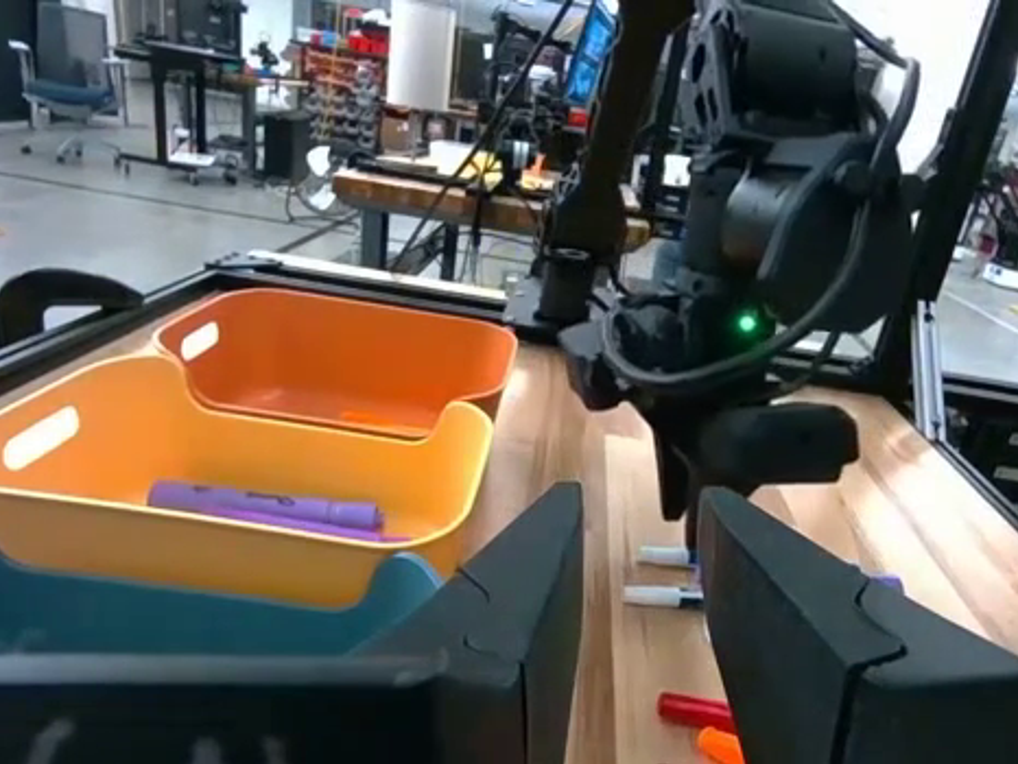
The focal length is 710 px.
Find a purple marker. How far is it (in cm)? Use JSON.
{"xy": [350, 516], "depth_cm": 37.3}
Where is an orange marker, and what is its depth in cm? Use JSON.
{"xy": [719, 743], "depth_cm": 30.6}
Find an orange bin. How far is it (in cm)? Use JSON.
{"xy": [57, 461], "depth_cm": 34.1}
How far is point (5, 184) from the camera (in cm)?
380.0
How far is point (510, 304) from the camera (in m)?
0.787
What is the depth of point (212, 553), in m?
0.265
